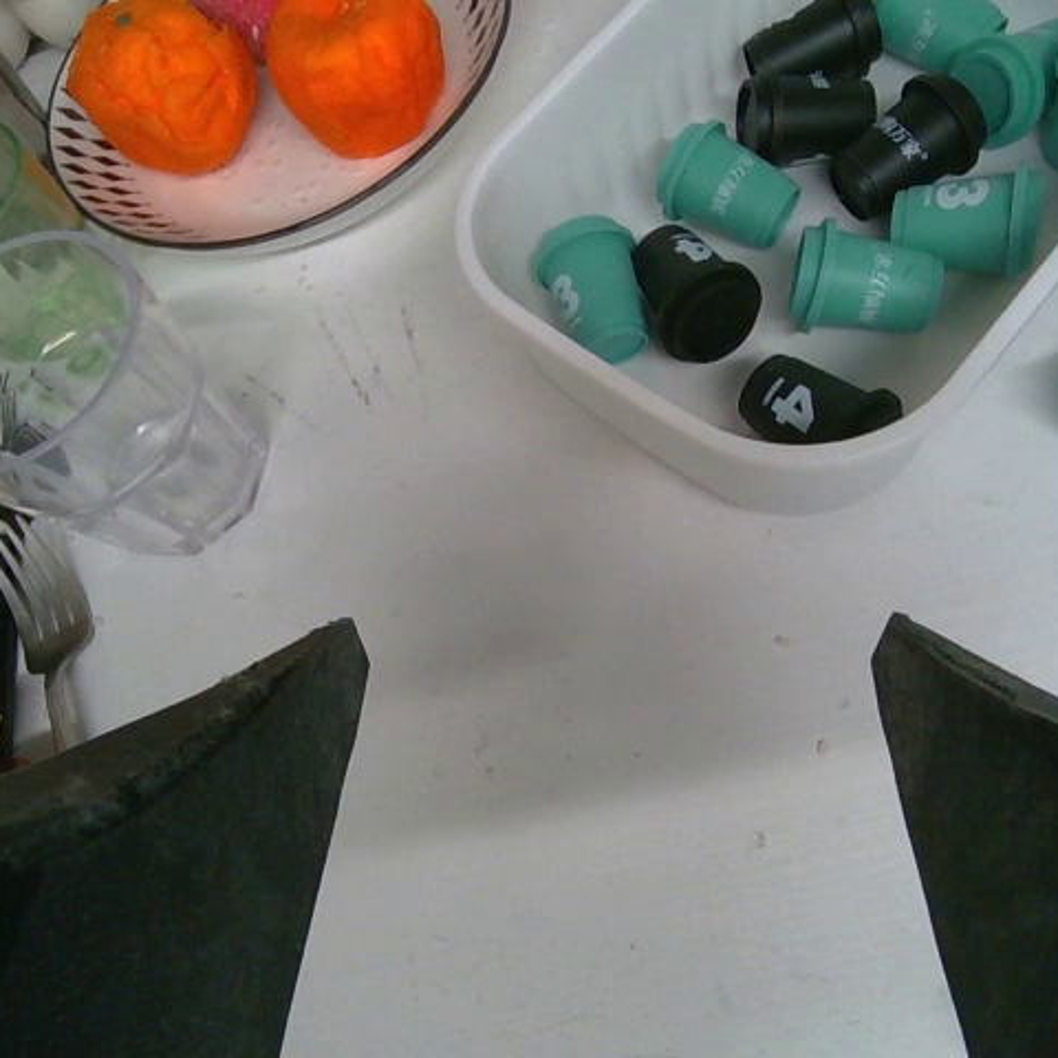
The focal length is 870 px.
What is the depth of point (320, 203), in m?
0.355
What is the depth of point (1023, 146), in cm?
30.1
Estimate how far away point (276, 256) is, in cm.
35.9
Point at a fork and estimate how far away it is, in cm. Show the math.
Location: (42, 594)
Endpoints: (23, 640), (91, 614)
Apparent size = sqrt((91 - 23)^2 + (640 - 614)^2) = 73 px
Physical size ≈ 2.5 cm
Distance from the camera = focal length * physical size / apparent size = 870 * 2.5 / 73 = 29.8 cm
